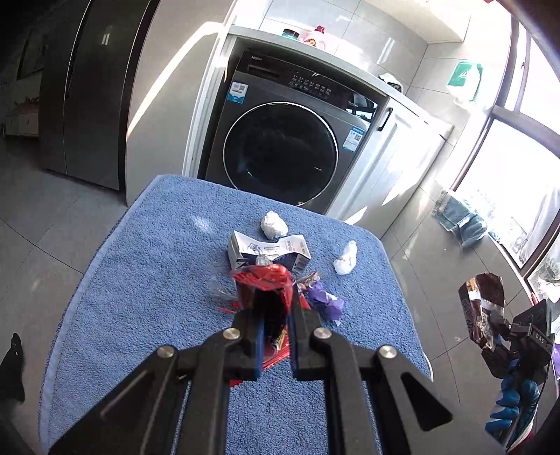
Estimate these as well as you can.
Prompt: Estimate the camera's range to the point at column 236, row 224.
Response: About 40.1cm

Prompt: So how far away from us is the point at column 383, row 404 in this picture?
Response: About 4.6cm

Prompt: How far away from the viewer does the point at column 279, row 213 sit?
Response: About 47.6cm

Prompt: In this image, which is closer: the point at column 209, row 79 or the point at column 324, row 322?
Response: The point at column 324, row 322

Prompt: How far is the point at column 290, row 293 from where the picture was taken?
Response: About 10.2cm

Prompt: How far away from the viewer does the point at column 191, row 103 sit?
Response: About 65.1cm

